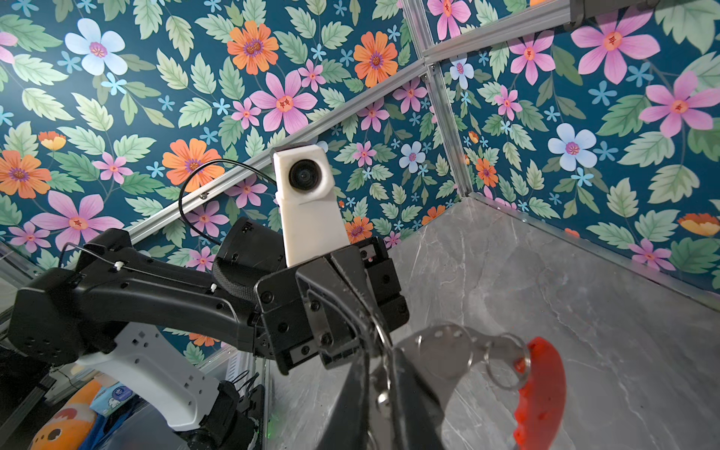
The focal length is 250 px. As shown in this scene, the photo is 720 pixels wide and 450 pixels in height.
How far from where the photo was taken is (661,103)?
32.3cm

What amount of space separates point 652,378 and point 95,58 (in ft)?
3.354

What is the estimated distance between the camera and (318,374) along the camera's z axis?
0.544 m

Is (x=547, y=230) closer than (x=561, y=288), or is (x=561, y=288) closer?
(x=561, y=288)

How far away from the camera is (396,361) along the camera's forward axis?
0.083 m

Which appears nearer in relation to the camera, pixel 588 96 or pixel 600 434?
pixel 600 434

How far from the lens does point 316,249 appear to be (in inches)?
7.35

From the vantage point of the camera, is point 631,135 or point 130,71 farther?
point 130,71

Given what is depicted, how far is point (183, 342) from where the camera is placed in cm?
71.9

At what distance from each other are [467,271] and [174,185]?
708 mm

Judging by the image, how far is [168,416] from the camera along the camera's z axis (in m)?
0.373

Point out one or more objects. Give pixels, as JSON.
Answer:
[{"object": "curved red bar", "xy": [541, 389]}, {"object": "silver plate", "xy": [440, 351]}]

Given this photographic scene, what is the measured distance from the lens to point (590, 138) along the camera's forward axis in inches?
16.73

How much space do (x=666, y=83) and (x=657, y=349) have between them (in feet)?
1.072

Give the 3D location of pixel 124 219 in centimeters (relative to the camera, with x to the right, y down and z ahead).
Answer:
(-57.9, 0.4, 57.6)

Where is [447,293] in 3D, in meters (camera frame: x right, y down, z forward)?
(0.156, 0.157, 0.560)

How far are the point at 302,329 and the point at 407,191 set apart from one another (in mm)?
669

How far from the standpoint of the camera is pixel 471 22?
1.670 ft
